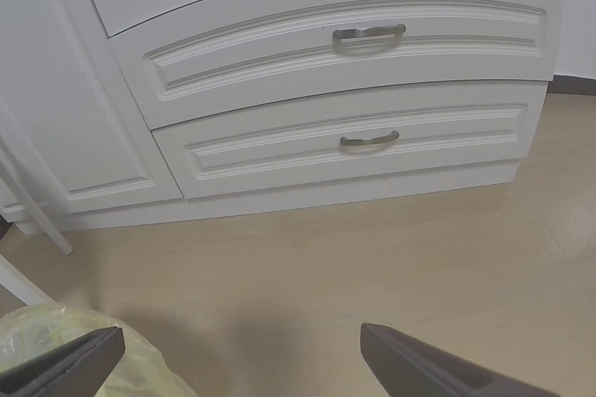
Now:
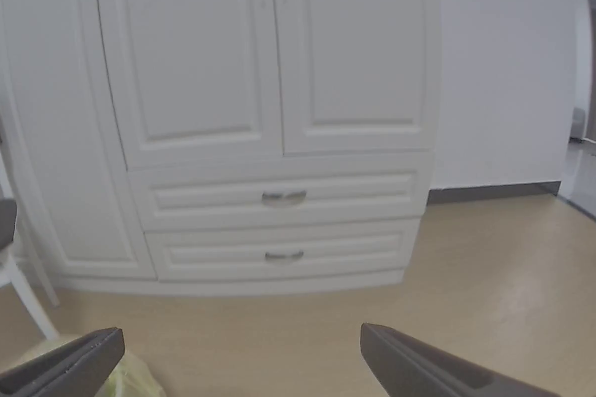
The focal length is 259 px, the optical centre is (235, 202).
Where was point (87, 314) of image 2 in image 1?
[106, 257]
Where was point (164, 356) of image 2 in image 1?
[203, 307]
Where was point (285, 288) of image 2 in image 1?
[366, 192]
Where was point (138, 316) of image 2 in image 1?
[166, 252]
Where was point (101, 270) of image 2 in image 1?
[111, 199]
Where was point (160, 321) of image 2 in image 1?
[195, 255]
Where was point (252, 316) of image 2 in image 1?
[323, 236]
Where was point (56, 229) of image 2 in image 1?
[45, 157]
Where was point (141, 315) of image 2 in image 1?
[169, 250]
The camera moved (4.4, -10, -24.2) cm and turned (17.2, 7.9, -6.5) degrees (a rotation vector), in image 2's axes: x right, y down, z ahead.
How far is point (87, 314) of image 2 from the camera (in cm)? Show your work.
Same point in image 1: (106, 257)
Lens distortion: too large to triangulate
Depth ≈ 76.2 cm
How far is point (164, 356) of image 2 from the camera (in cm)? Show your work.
Same point in image 1: (203, 307)
Lens distortion: too large to triangulate
Depth ≈ 61.5 cm
